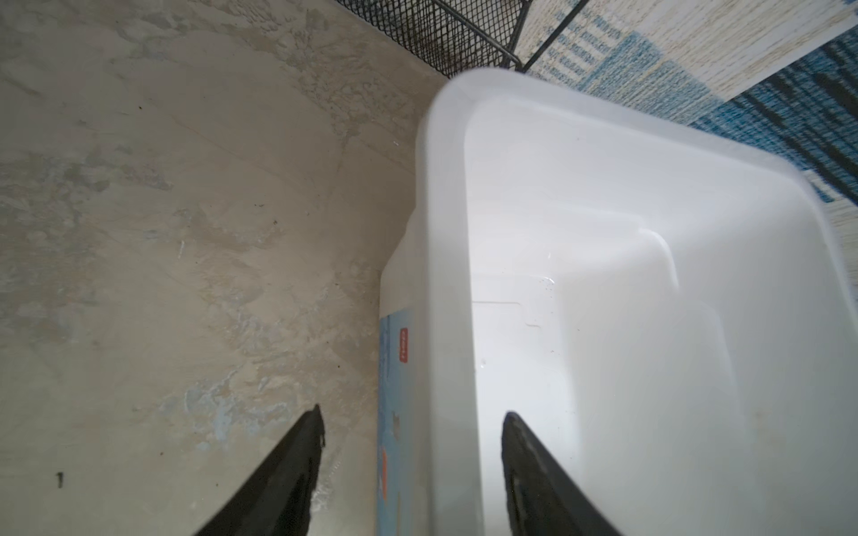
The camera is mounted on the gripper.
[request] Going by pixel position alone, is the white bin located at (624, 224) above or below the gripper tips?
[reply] above
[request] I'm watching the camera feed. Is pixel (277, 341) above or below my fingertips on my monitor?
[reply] above
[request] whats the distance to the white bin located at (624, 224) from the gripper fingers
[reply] approx. 7.9 inches
